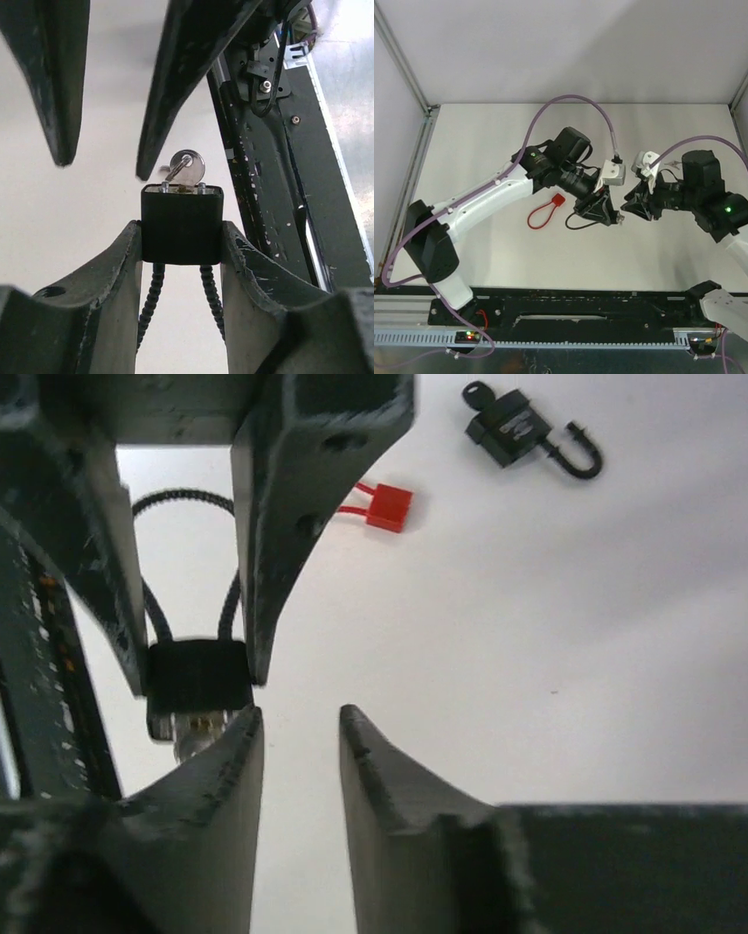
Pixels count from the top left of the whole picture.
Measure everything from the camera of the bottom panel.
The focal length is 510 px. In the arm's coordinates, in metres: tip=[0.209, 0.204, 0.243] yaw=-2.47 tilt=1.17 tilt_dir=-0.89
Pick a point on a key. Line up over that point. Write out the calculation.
Key: at (194, 731)
Where the gripper would land: (313, 767)
Error right in the picture ≈ -0.032 m
Error up in the picture ≈ -0.004 m
Picture right, in the arm's axes = (cos(yaw), sin(yaw)) = (cos(-2.47), sin(-2.47)) = (-0.783, -0.622)
Picture up, in the arm's axes = (-sin(yaw), cos(yaw)) = (0.622, -0.783)
Move = error right · picture right + error up · picture up = -0.032 · (-0.783, -0.622) + (-0.004) · (0.622, -0.783) = (0.023, 0.023) m
Goal = tip + move = (0.209, 0.204) + (0.023, 0.023) = (0.232, 0.227) m
Length of the move = √(0.023² + 0.023²) = 0.033 m
Lined up before the move (within 0.02 m)? 0.033 ≥ 0.02, so no
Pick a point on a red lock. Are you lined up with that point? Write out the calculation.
Red lock: at (387, 505)
Where the gripper would land: (313, 767)
Error right in the picture ≈ 0.065 m
Error up in the picture ≈ 0.209 m
Picture right, in the arm's axes = (cos(yaw), sin(yaw)) = (cos(-2.47), sin(-2.47)) = (-0.783, -0.622)
Picture up, in the arm's axes = (-sin(yaw), cos(yaw)) = (0.622, -0.783)
Move = error right · picture right + error up · picture up = 0.065 · (-0.783, -0.622) + 0.209 · (0.622, -0.783) = (0.079, -0.204) m
Goal = tip + move = (0.209, 0.204) + (0.079, -0.204) = (0.288, 0.000) m
Length of the move = √(0.079² + (-0.204)²) = 0.219 m
Lined up (within 0.02 m)? 0.219 ≥ 0.02, so no
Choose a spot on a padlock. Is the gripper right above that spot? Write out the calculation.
Padlock: at (509, 428)
Where the gripper would land: (313, 767)
Error right in the picture ≈ 0.169 m
Error up in the picture ≈ 0.273 m
Picture right, in the arm's axes = (cos(yaw), sin(yaw)) = (cos(-2.47), sin(-2.47)) = (-0.783, -0.622)
Picture up, in the arm's axes = (-sin(yaw), cos(yaw)) = (0.622, -0.783)
Move = error right · picture right + error up · picture up = 0.169 · (-0.783, -0.622) + 0.273 · (0.622, -0.783) = (0.037, -0.319) m
Goal = tip + move = (0.209, 0.204) + (0.037, -0.319) = (0.246, -0.115) m
Length of the move = √(0.037² + (-0.319)²) = 0.321 m
Lined up (within 0.02 m)? 0.321 ≥ 0.02, so no
